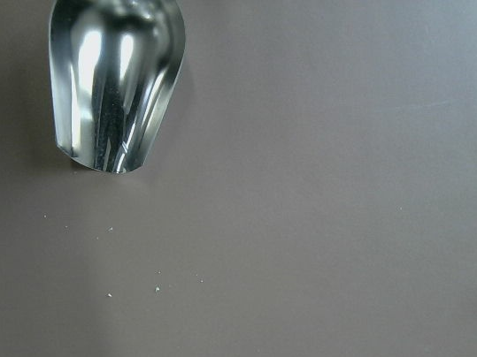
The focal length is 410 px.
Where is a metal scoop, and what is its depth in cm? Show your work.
Pixel: (116, 49)
Edge pixels: (52, 86), (173, 86)
Span in pixels = 173 - 52 = 121 px
Real span ≈ 9.0 cm
Distance = focal length * real span / span in pixels = 410 * 9.0 / 121 = 30.5 cm
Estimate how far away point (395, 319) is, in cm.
36.5
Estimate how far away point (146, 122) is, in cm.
32.3
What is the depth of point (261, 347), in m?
0.356
